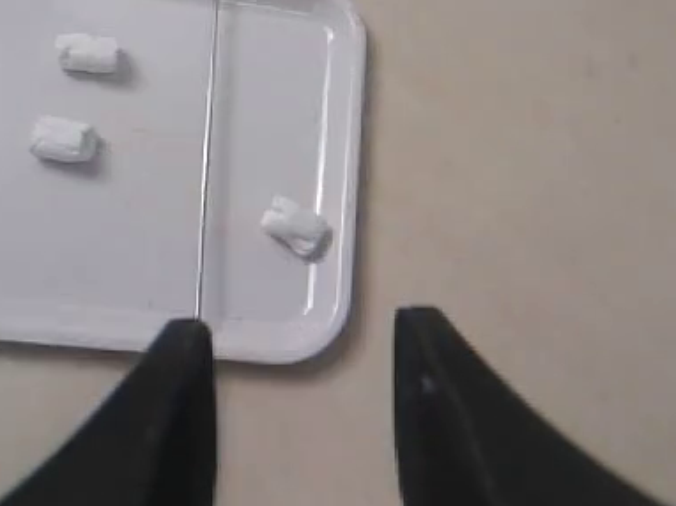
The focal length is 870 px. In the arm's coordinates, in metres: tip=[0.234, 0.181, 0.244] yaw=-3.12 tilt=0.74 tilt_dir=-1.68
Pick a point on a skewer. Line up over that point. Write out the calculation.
Skewer: at (209, 110)
Going straight down, the gripper lands at: (206, 457)
Gap right in the image ≈ -0.008 m
Gap up in the image ≈ 0.158 m
Image right, in the arm's axes = (cos(yaw), sin(yaw)) = (cos(-3.12), sin(-3.12)) = (-1.000, -0.022)
Image up, in the arm's axes = (-sin(yaw), cos(yaw)) = (0.022, -1.000)
Move = gap right × image right + gap up × image up = -0.008 × (-1.000, -0.022) + 0.158 × (0.022, -1.000) = (0.011, -0.158) m
Goal = tip + move = (0.234, 0.181) + (0.011, -0.158) = (0.245, 0.023) m
Distance to move = √(0.011² + (-0.158)²) = 0.158 m
Lined up already (within 0.02 m)? 0.158 ≥ 0.02, so no
